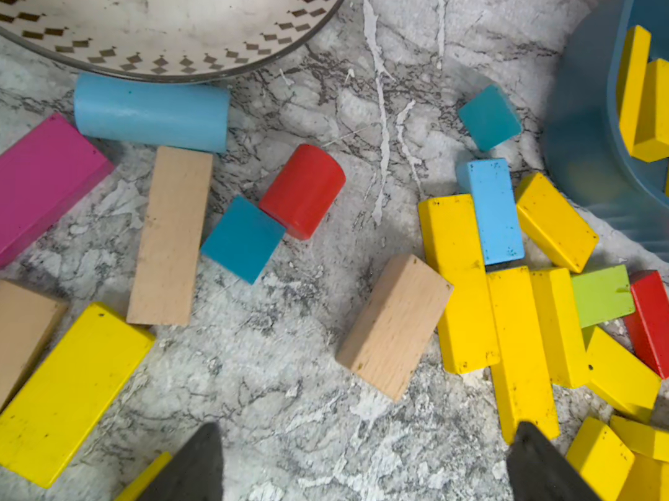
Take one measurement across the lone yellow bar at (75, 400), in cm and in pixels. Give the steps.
Physical span ≈ 3.0 cm
Edges: (35, 371), (100, 419)
Apparent span = √((100 - 35)² + (419 - 371)²) = 81 px
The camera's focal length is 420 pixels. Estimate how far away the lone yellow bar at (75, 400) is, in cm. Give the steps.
Distance = focal length × physical span / apparent span = 420 × 3.0 / 81 = 15.6 cm
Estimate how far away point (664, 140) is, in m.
0.271
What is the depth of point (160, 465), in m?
0.178
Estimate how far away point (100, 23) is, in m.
0.190
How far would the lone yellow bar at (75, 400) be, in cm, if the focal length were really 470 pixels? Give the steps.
Distance = focal length × physical span / apparent span = 470 × 3.0 / 81 = 17.4 cm
